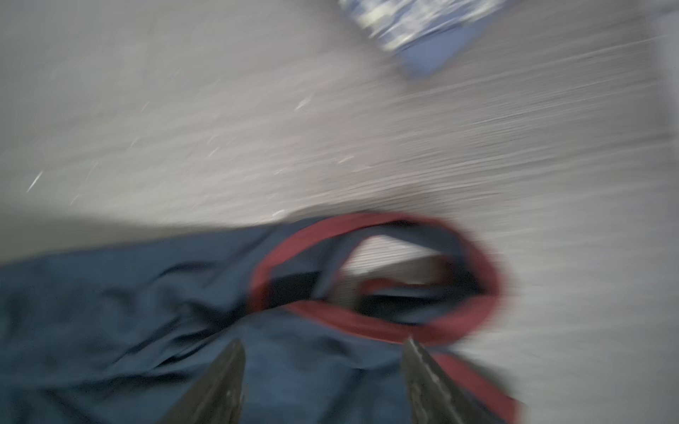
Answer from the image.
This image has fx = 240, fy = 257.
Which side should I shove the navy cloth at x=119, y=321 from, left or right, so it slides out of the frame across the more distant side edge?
left
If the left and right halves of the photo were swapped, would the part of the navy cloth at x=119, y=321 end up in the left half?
no
